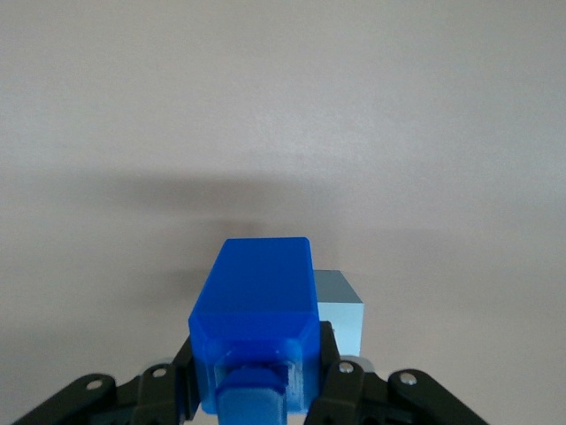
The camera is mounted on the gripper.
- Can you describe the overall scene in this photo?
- A black gripper reaches in from the bottom edge, with a bright blue block between its jaws. A pale blue-gray block sits just behind it to the right. The rest of the view is a plain, light gray surface with soft shadows.
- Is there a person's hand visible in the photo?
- No, there isn't.
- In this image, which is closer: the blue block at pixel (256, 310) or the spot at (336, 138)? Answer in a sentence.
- Between the spot at (336, 138) and the blue block at pixel (256, 310), the nearer to the camera turns out to be the blue block at pixel (256, 310).
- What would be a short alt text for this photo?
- Robot gripper around a bright blue block
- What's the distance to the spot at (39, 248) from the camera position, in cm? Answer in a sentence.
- From the lens, the spot at (39, 248) is about 30.6 cm away.
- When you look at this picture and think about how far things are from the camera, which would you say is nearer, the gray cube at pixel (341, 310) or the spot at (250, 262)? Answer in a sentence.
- Of the gray cube at pixel (341, 310) and the spot at (250, 262), the shallower in depth is the spot at (250, 262).
